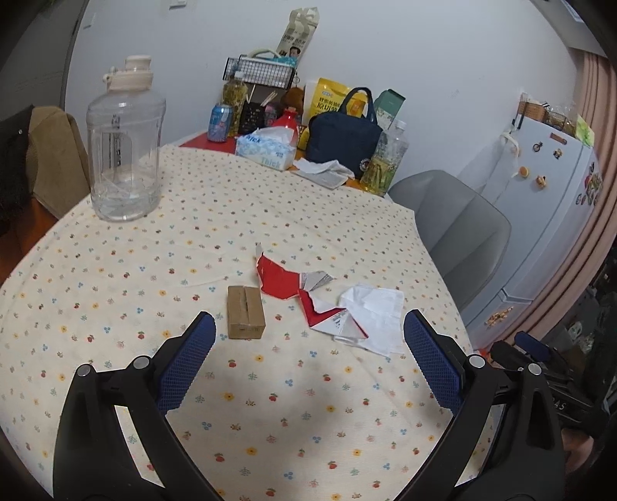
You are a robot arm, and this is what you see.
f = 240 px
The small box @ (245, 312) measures 33 millimetres across.
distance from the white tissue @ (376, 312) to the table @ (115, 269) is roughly 317 millimetres
